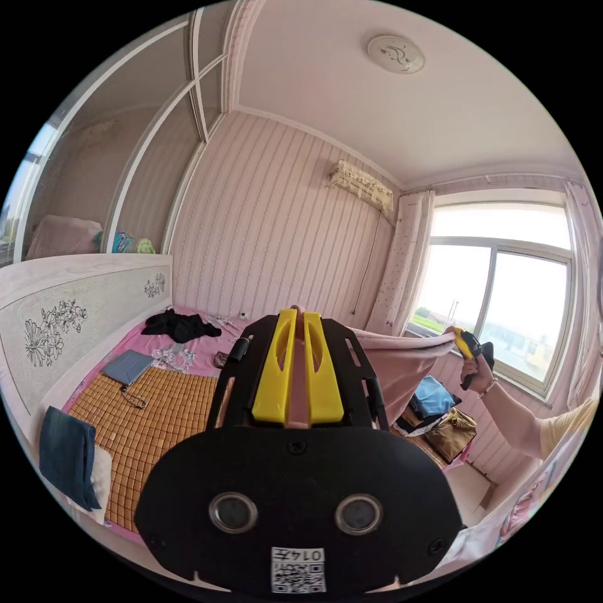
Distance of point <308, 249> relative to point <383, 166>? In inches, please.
80.8 in
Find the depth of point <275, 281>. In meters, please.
2.275 m
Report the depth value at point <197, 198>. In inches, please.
64.3 in
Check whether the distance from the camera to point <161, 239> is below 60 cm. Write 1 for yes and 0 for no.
0
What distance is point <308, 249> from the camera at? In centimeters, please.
231.1 cm
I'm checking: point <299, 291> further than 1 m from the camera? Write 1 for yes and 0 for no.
1
